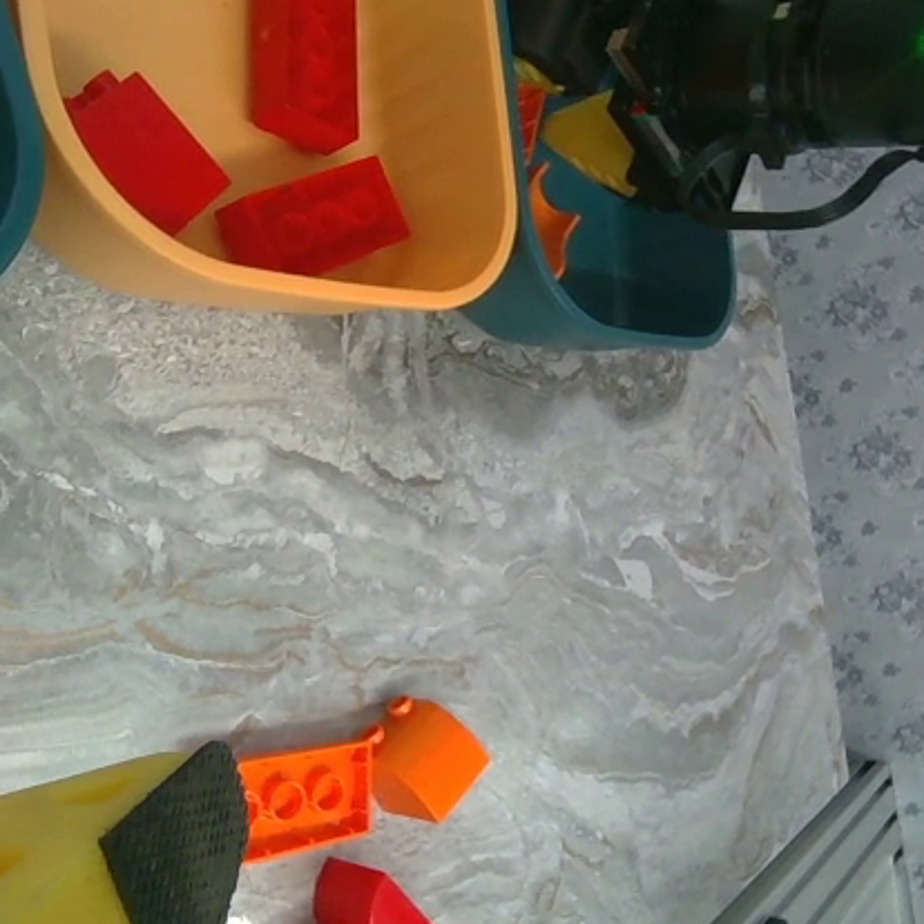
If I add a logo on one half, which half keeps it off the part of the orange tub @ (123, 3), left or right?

right

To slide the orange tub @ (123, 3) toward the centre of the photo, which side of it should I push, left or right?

left

